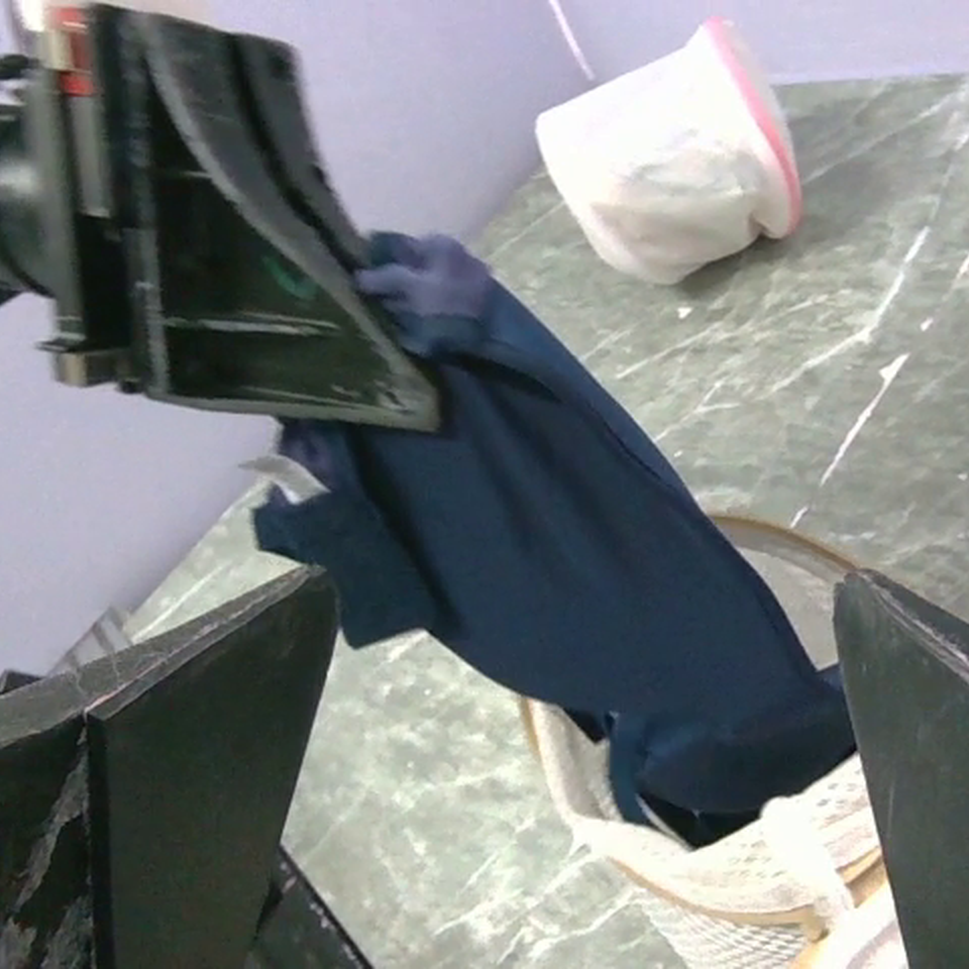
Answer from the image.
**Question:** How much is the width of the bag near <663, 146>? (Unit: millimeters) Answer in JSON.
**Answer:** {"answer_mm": 147}

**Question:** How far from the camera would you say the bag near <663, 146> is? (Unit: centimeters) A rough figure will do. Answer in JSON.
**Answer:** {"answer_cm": 57}

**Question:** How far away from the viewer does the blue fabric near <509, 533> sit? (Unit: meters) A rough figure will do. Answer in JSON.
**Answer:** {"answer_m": 0.25}

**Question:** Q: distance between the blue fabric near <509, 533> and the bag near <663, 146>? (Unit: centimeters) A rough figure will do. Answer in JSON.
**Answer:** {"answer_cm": 40}

